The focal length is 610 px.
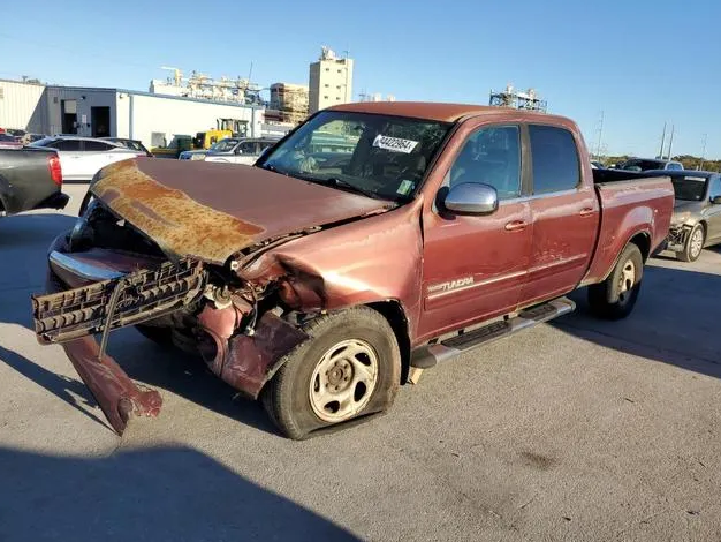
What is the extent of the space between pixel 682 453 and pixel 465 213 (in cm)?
198

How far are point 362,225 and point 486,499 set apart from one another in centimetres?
161

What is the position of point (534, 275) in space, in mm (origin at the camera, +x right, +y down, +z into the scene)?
(1383, 32, 4811)

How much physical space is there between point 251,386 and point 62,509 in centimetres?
103

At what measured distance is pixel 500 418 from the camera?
4.06 meters

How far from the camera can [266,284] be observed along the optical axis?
10.8ft

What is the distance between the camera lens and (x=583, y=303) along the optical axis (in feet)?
23.4

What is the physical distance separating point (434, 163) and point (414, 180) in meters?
0.18

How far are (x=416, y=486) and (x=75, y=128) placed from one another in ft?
157

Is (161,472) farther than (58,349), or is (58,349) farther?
(58,349)

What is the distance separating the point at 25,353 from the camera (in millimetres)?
4666

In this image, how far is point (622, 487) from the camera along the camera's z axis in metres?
3.31

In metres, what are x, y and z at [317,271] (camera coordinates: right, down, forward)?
(-0.23, 0.00, 3.22)

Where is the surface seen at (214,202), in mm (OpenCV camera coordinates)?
(-863, -406, 3593)

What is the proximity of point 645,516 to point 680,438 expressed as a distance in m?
1.08

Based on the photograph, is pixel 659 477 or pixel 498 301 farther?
pixel 498 301

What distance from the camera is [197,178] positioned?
4.15 meters

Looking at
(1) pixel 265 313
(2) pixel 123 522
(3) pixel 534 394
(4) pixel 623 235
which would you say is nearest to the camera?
(2) pixel 123 522

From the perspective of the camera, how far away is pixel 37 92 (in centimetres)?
4623

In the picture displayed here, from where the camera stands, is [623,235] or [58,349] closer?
[58,349]

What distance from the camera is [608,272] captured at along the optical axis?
6005 millimetres

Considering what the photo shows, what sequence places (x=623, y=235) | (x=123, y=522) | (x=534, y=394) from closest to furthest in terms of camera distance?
(x=123, y=522) → (x=534, y=394) → (x=623, y=235)

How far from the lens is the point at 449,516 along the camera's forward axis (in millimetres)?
2956
